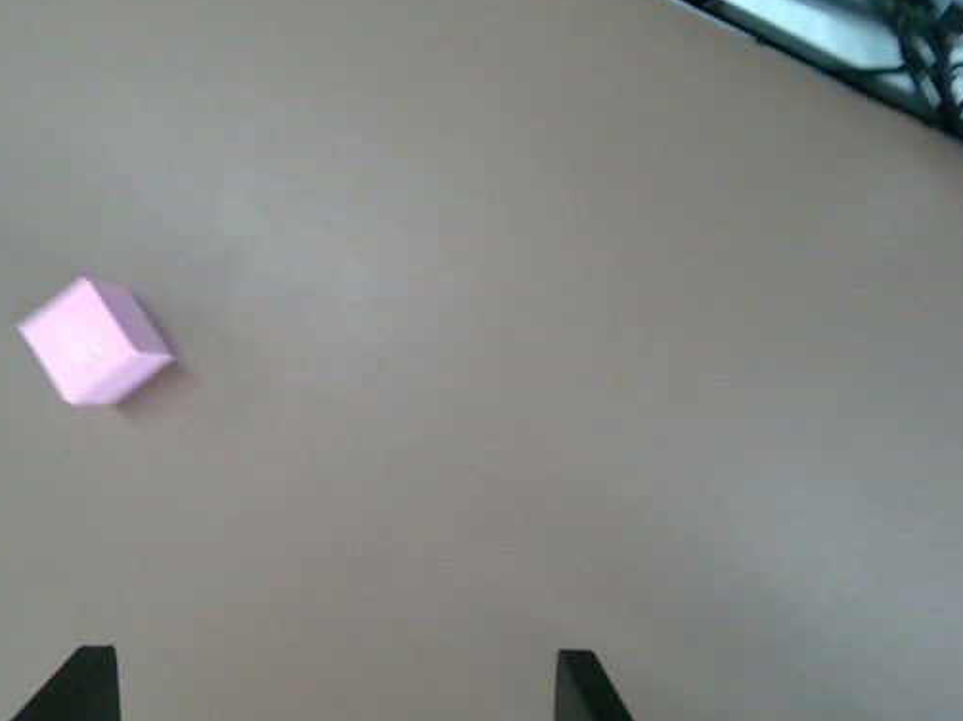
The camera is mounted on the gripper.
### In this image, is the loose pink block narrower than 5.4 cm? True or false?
False.

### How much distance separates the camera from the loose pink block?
49 cm.

